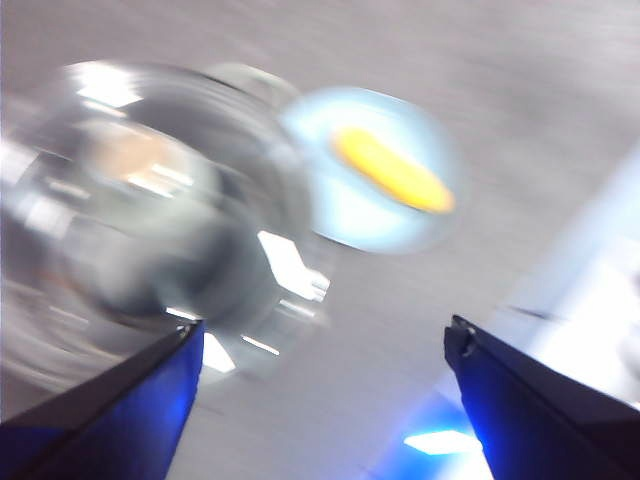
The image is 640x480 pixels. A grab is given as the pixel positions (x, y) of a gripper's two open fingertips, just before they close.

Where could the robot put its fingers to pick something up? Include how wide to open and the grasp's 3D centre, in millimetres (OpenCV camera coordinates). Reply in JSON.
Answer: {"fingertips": [[358, 180], [384, 136]], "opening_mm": 68, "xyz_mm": [50, -93, 512]}

